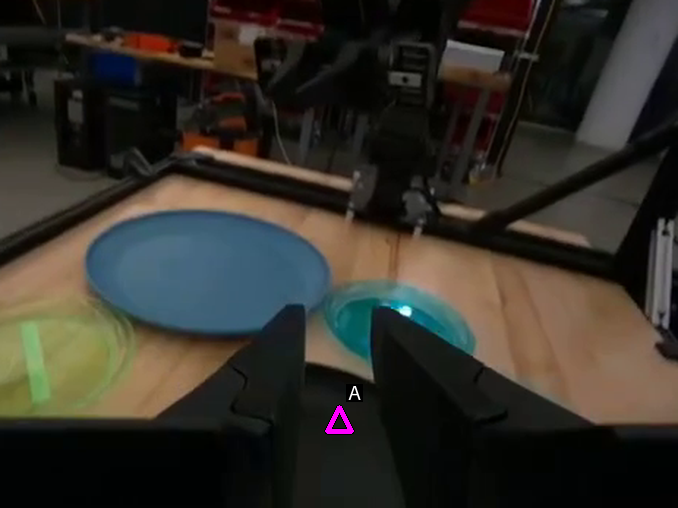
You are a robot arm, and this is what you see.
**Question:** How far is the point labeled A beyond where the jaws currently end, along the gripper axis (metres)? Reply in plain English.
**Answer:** The axial distance from the jaws to the point labeled A is 0.205 meters.

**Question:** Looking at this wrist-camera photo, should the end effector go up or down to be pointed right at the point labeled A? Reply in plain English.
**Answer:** As shown by the wrist cam, the gripper reaches the point labeled A in aim by moving down.

